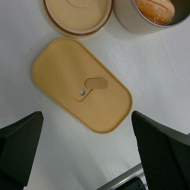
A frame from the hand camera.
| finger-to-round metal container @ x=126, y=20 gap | 18cm. |
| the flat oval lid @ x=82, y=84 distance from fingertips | 13cm. |
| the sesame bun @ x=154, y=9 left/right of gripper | Right. |
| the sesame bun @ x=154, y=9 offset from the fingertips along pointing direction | 16cm. |
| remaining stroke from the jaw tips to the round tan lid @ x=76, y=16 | 17cm. |
